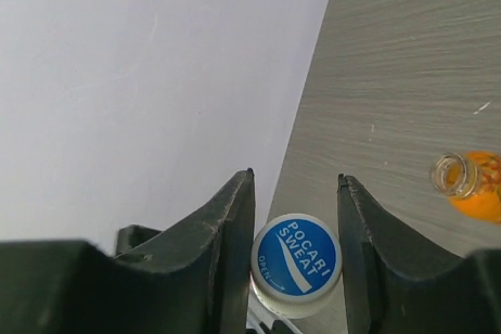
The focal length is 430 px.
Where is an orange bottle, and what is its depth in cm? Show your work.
Position in the image: (493, 190)
Edges: (480, 219), (496, 155)
Size in pixels = sqrt((496 - 480)^2 + (219 - 155)^2) = 66 px
True size ≈ 5.9 cm
Distance = focal length * true size / size in pixels = 430 * 5.9 / 66 = 38.4 cm
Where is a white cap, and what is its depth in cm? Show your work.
Position in the image: (296, 249)
Edges: (296, 214), (296, 317)
Size in pixels = 317 - 214 = 103 px
True size ≈ 3.0 cm
Distance = focal length * true size / size in pixels = 430 * 3.0 / 103 = 12.5 cm
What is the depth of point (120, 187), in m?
0.764
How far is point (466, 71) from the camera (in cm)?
52.2
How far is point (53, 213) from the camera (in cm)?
71.5
